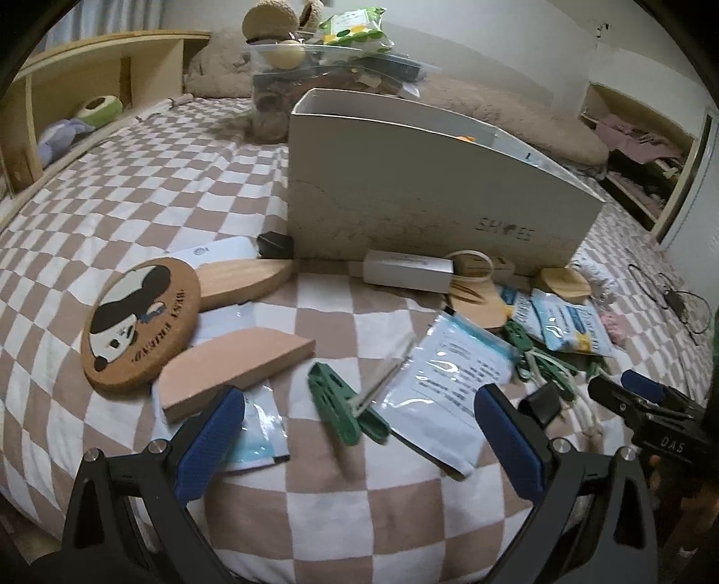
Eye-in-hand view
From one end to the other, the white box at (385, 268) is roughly 6.5 cm.
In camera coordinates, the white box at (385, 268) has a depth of 19.5 cm.
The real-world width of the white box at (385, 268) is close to 2.5 cm.
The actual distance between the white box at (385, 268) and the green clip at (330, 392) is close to 10.2 cm.
